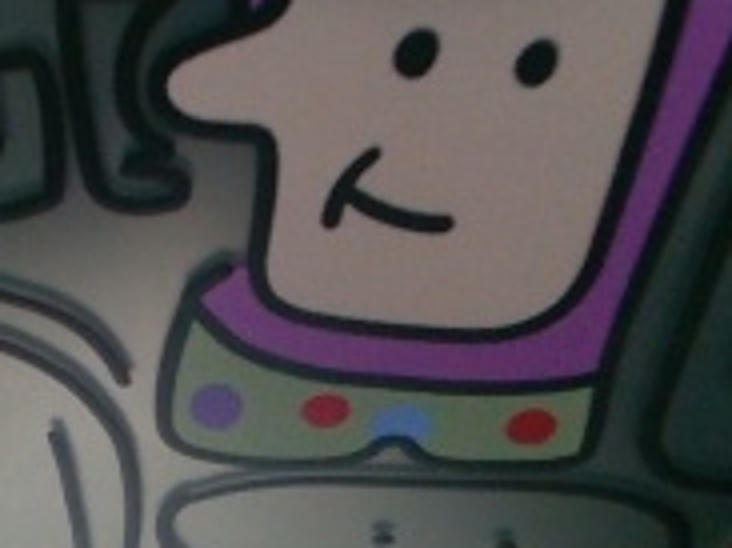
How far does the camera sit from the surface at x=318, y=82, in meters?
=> Estimated at 0.047 meters.
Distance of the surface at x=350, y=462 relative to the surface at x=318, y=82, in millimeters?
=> Approximately 30 millimeters.
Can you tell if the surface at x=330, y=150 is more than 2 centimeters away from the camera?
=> Yes
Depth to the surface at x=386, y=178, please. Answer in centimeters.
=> It's about 5.0 centimeters away.
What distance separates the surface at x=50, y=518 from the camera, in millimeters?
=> The camera is 68 millimeters from the surface at x=50, y=518.
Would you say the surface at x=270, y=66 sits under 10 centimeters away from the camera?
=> Yes
